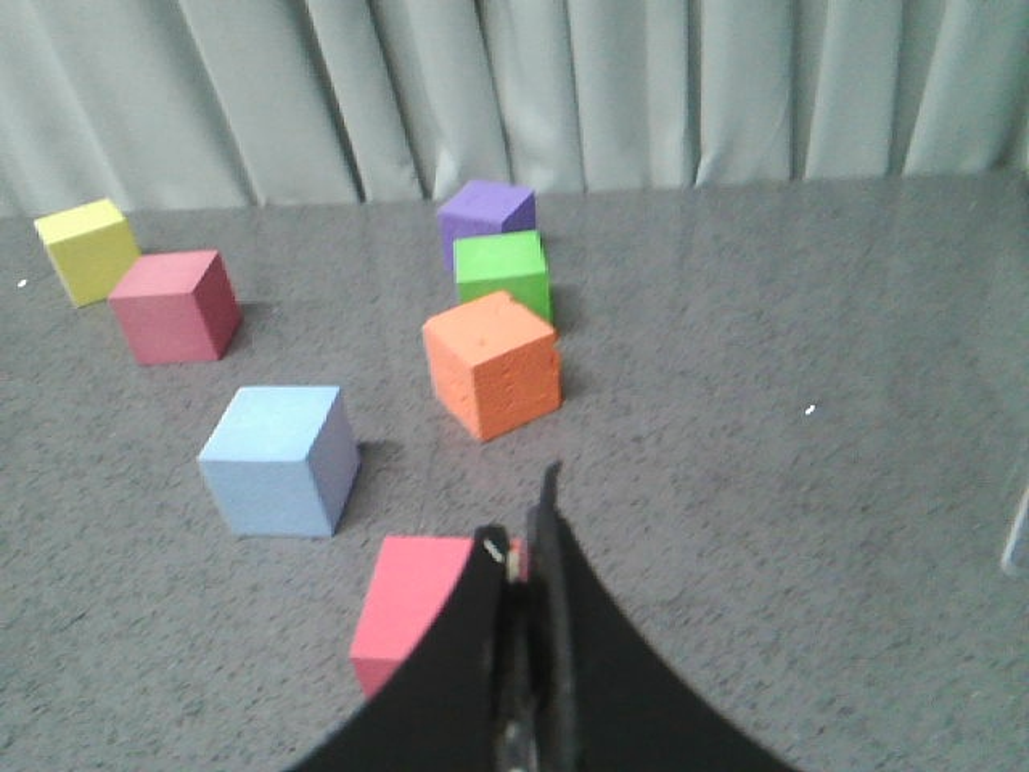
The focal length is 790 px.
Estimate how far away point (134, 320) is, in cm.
56.1
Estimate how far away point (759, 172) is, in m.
0.742
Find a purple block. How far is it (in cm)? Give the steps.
Position in the image: (484, 208)
Endpoints: (441, 235), (531, 191)
Apparent span = √((531 - 441)² + (235 - 191)²) = 100 px
True span ≈ 7.9 cm
Distance = focal length × true span / apparent span = 790 × 7.9 / 100 = 62.4 cm
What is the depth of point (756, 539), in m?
0.410
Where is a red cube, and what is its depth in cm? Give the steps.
Position in the image: (172, 304)
Endpoints: (170, 253), (178, 360)
Apparent span = √((178 - 170)² + (360 - 253)²) = 107 px
True span ≈ 8.1 cm
Distance = focal length × true span / apparent span = 790 × 8.1 / 107 = 59.8 cm
